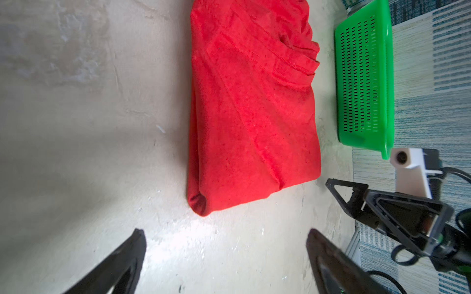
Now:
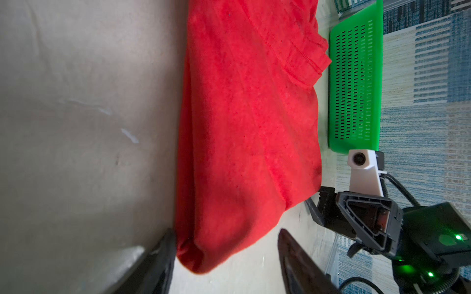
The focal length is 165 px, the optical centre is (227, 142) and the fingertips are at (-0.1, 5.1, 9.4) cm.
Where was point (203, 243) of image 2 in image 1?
[205, 195]
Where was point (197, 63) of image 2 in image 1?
[197, 84]
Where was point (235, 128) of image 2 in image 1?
[224, 122]
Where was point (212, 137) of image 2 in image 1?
[209, 128]
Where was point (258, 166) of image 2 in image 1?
[245, 149]
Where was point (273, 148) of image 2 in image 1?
[263, 137]
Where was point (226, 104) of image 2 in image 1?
[217, 106]
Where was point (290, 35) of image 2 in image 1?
[273, 49]
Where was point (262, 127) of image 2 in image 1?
[252, 121]
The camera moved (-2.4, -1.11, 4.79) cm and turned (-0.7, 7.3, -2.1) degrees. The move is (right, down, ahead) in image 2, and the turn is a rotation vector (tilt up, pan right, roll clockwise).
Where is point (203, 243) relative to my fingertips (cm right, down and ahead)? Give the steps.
Same point in image 1: (205, 195)
Lens distortion: small
Corrected for the turn = (205, 195) rotated by (0.7, -7.3, 2.1) degrees = (181, 193)
Shift in y = 193 - 243 = -50 px
Pixels from centre = 193 - 142 = 51 px
Depth = (focal length * move down - pixels from centre * move ahead) / shift = (165 * (-1.11) - 51 * 4.79) / (-50) = (-183.15 - 244.29) / (-50) = -427.44 / (-50) = 8.5 cm
Right of the camera ≈ -1.2 cm
Down from the camera ≈ 4.9 cm
From the fingertips = (right, down, depth) - fingertips = (-1.2, 4.9, 8.5) - (-0.1, 5.1, 9.4) = (-1.1, -0.2, -0.9) cm
Would the fingertips close on that exact spot? yes
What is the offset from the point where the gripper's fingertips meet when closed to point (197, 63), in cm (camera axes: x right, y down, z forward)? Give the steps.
Same point in image 1: (197, 84)
Lens distortion: small
Corrected for the turn = (197, 84) rotated by (0.7, -7.3, 2.1) degrees = (177, 78)
Shift in x = 177 - 197 = -20 px
Pixels from centre = 177 - 227 = -50 px
Depth = (focal length * move right - pixels from centre * move ahead) / shift = (165 * (-2.4) - (-50) * 4.79) / (-20) = (-396 - (-239.5)) / (-20) = -156.5 / (-20) = 7.8 cm
Right of the camera ≈ -1.4 cm
Down from the camera ≈ -3.5 cm
From the fingertips = (right, down, depth) - fingertips = (-1.4, -3.5, 7.8) - (-0.1, 5.1, 9.4) = (-1.3, -8.6, -1.6) cm
Would the fingertips close on that exact spot? no
